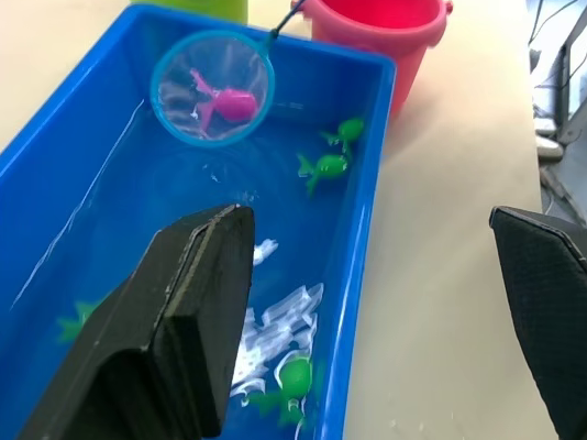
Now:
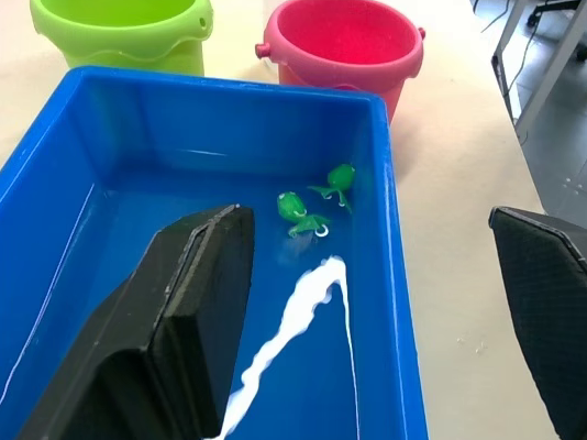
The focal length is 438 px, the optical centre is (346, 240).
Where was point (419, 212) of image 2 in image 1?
[421, 174]
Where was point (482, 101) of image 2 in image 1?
[509, 82]
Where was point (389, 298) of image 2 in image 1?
[356, 226]
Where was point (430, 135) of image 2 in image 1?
[449, 108]
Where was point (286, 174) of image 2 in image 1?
[302, 121]
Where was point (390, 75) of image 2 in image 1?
[407, 42]
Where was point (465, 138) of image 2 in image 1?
[483, 114]
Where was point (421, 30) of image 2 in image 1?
[449, 2]
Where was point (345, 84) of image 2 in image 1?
[365, 45]
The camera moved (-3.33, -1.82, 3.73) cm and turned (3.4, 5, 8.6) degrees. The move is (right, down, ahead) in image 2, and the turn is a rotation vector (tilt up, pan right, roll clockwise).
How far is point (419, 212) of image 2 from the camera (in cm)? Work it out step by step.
Same point in image 1: (421, 174)
Lens distortion: small
Corrected for the turn = (421, 174) rotated by (-3.4, -5, -8.6) degrees = (373, 193)
Shift in x = 373 - 419 = -46 px
Pixels from centre = 373 - 346 = 27 px
Depth = (focal length * move right - pixels from centre * move ahead) / shift = (438 * (-3.33) - 27 * 3.73) / (-46) = (-1458.54 - 100.71) / (-46) = -1559.25 / (-46) = 33.9 cm
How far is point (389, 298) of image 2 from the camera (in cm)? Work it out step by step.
Same point in image 1: (356, 226)
Lens distortion: small
Corrected for the turn = (356, 226) rotated by (-3.4, -5, -8.6) degrees = (318, 253)
Shift in x = 318 - 389 = -71 px
Pixels from centre = 318 - 346 = -28 px
Depth = (focal length * move right - pixels from centre * move ahead) / shift = (438 * (-3.33) - (-28) * 3.73) / (-71) = (-1458.54 - (-104.44)) / (-71) = -1354.1 / (-71) = 19.1 cm
